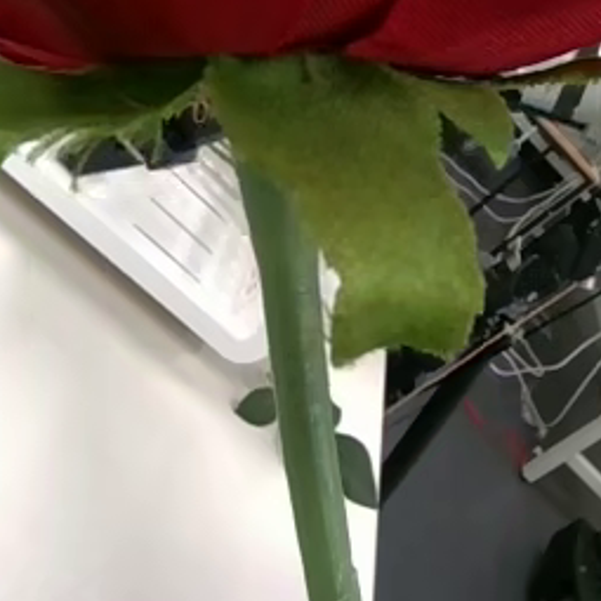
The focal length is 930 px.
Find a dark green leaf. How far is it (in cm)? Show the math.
Position in the image: (357, 463)
Endpoints: (349, 437), (363, 506)
Size in pixels = √((363 − 349)² + (506 − 437)²) = 70 px
Real size ≈ 5.6 cm
Distance from the camera = focal length × real size ÷ size in pixels = 930 × 5.6 ÷ 70 = 74.4 cm
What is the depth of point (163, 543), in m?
0.551
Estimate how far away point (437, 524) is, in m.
2.366
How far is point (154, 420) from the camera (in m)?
0.612
